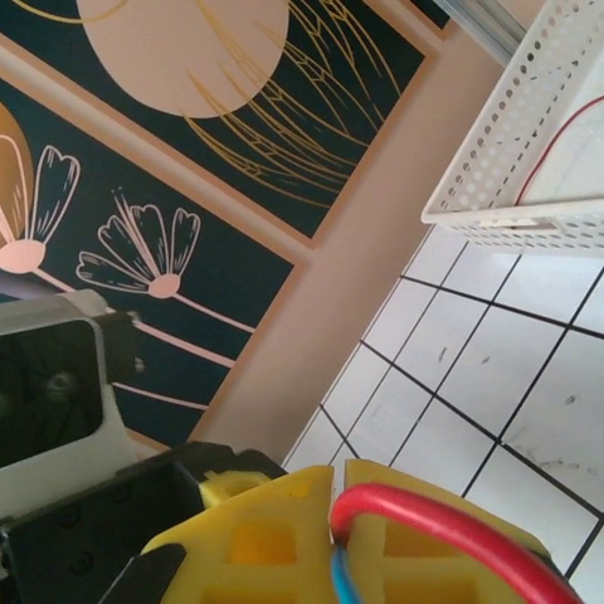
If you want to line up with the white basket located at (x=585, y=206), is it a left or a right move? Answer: right
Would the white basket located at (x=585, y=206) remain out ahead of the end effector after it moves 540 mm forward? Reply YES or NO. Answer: NO.
